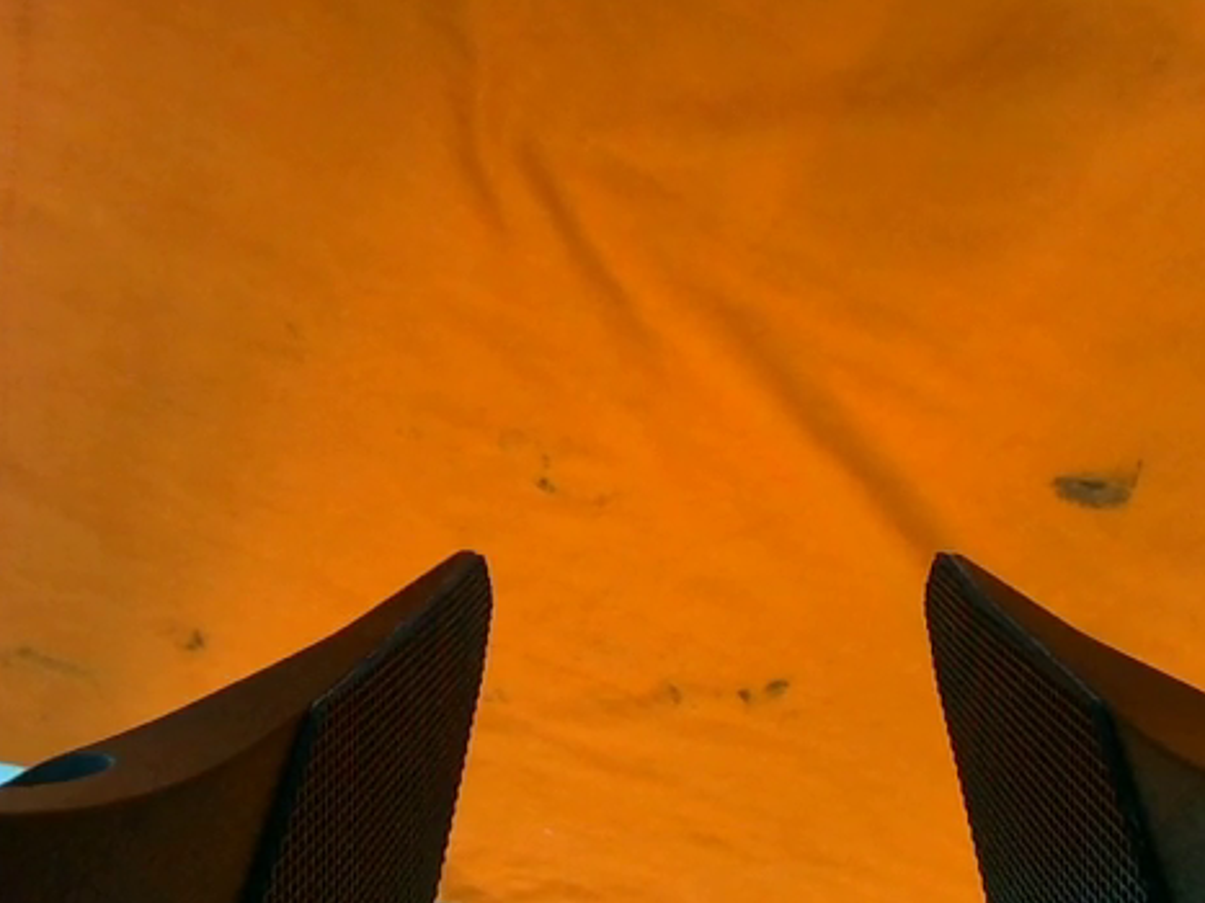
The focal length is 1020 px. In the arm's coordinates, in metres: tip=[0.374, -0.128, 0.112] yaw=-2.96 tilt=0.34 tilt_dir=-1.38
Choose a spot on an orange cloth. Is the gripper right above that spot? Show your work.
Orange cloth: pixel (677, 225)
Going straight down, the gripper lands at: (710, 316)
Offset right in the picture ≈ -0.007 m
Offset up in the picture ≈ 0.022 m
Picture right, in the arm's axes = (cos(yaw), sin(yaw)) = (cos(-2.96), sin(-2.96)) = (-0.984, -0.181)
Picture up, in the arm's axes = (-sin(yaw), cos(yaw)) = (0.181, -0.984)
Move = offset right * picture right + offset up * picture up = -0.007 * (-0.984, -0.181) + 0.022 * (0.181, -0.984) = (0.011, -0.020) m
Goal = tip + move = (0.374, -0.128) + (0.011, -0.020) = (0.385, -0.148) m
Length of the move = sqrt(0.011^2 + (-0.020)^2) = 0.023 m
Lined up (within 0.02 m)? 0.023 >= 0.02, so no
